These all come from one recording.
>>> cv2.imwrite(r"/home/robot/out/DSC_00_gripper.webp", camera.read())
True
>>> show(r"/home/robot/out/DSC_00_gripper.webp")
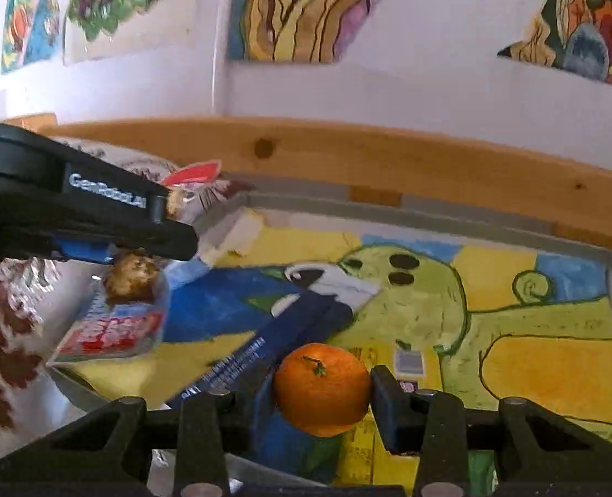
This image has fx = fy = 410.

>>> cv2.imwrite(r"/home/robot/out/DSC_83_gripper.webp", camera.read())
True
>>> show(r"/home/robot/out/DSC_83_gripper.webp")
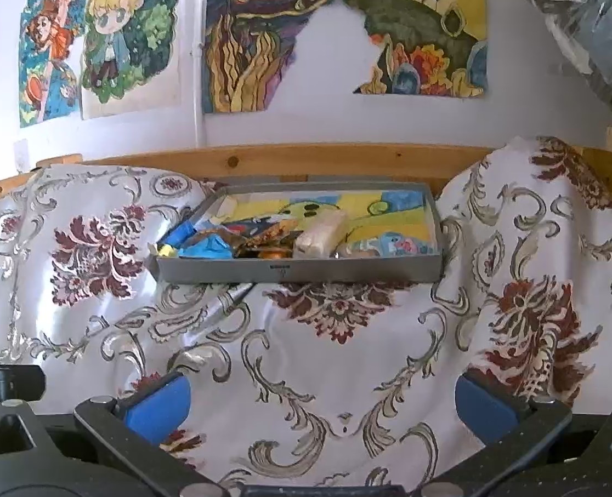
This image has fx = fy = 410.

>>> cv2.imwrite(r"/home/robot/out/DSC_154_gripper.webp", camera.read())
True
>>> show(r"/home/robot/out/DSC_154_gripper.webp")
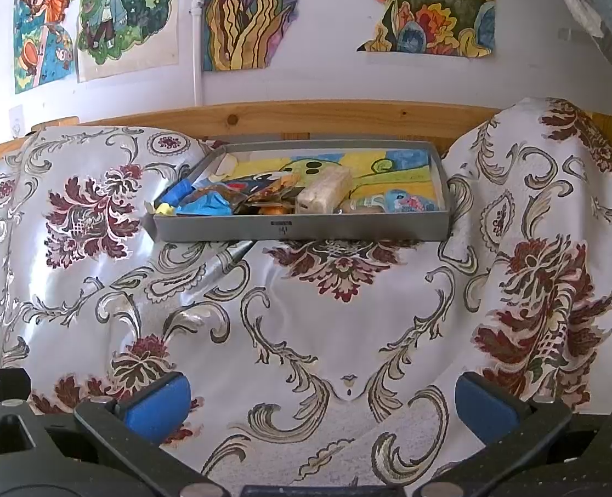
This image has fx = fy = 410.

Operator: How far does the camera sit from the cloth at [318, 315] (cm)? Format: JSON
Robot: {"answer_cm": 37.9}
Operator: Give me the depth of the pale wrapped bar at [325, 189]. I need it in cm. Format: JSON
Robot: {"answer_cm": 46.6}
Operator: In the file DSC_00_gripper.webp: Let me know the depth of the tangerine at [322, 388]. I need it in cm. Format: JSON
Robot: {"answer_cm": 12.0}
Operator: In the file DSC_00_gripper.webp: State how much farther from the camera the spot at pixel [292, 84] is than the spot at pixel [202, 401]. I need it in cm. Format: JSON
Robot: {"answer_cm": 33.4}
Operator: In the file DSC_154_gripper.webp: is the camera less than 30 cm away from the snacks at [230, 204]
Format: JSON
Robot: {"answer": false}
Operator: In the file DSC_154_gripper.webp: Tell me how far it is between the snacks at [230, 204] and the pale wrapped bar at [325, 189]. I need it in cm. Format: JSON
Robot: {"answer_cm": 12.3}
